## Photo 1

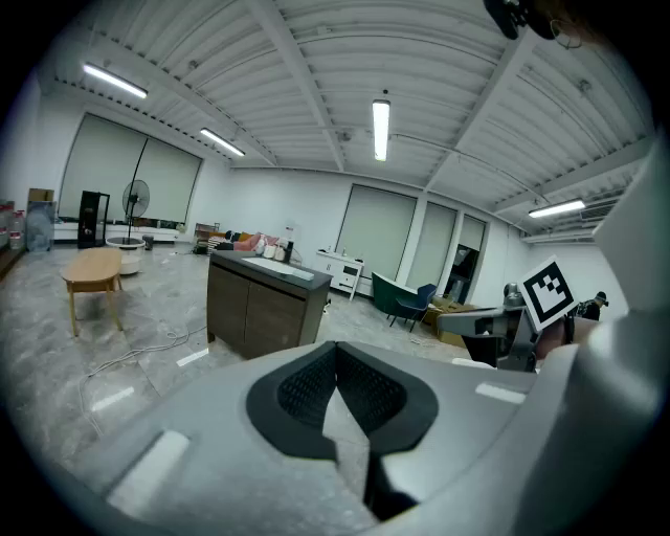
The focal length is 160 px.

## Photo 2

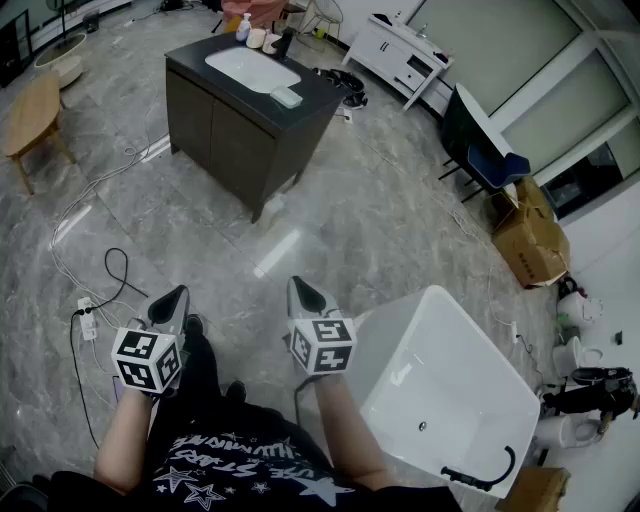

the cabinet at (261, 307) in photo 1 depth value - 0.9 m
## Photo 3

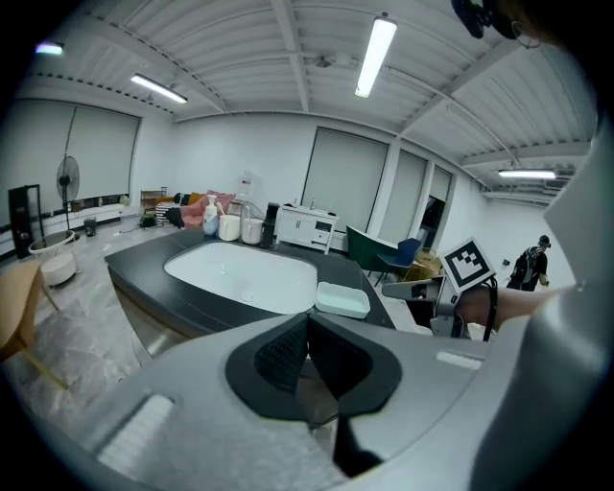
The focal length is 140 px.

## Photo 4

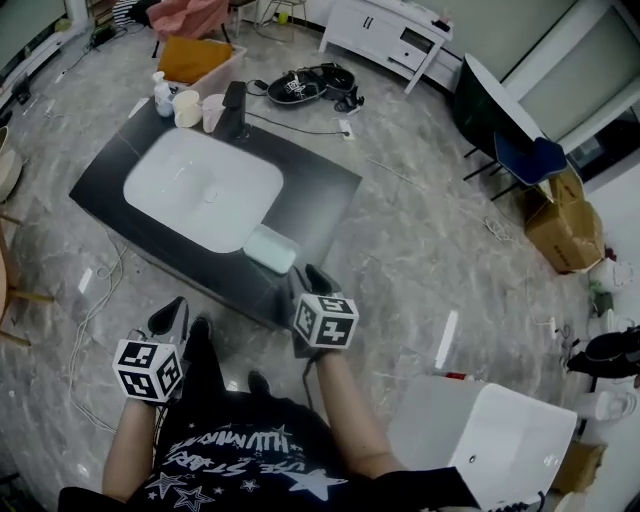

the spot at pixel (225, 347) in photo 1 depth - 1.1 m
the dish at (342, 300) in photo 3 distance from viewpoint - 0.3 m
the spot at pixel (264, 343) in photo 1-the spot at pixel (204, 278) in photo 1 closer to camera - the spot at pixel (264, 343) in photo 1
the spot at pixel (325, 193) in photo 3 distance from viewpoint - 3.0 m
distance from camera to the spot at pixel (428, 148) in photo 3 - 2.2 m
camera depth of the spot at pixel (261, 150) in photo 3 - 2.7 m
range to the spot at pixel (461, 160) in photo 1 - 1.9 m
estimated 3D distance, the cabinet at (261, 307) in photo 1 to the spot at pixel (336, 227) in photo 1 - 3.2 m
